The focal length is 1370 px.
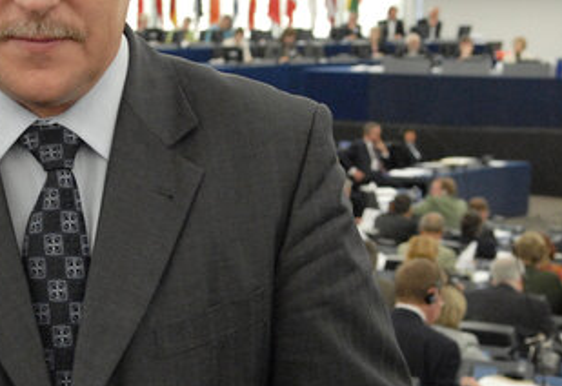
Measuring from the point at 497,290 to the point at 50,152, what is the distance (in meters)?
6.22

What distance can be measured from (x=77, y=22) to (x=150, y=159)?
0.18 metres

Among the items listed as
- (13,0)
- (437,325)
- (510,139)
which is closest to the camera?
(13,0)

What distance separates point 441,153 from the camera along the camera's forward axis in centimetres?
1725

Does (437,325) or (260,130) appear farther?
(437,325)

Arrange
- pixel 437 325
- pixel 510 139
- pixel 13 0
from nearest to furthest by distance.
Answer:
1. pixel 13 0
2. pixel 437 325
3. pixel 510 139

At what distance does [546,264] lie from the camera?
9.03 meters

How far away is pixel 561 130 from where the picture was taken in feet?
55.4

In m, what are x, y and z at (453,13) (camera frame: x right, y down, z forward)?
(3.06, -3.19, 24.85)

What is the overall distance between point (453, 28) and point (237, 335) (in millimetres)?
23962

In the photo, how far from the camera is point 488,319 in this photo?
7.48 m

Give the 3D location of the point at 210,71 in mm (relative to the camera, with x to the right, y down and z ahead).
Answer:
(-82, -140, 1587)

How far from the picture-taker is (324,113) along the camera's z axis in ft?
5.14

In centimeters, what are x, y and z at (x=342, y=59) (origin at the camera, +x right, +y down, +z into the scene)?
(89, -195, 2017)

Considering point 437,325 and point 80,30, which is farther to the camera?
point 437,325

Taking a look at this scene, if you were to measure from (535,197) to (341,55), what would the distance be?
4.99m

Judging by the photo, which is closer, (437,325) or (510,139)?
(437,325)

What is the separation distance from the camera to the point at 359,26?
23.4 m

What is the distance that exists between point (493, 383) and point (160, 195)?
15.9ft

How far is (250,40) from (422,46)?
2676mm

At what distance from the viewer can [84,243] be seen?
146cm

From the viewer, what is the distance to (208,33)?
21679 millimetres

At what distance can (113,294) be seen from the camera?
139 cm
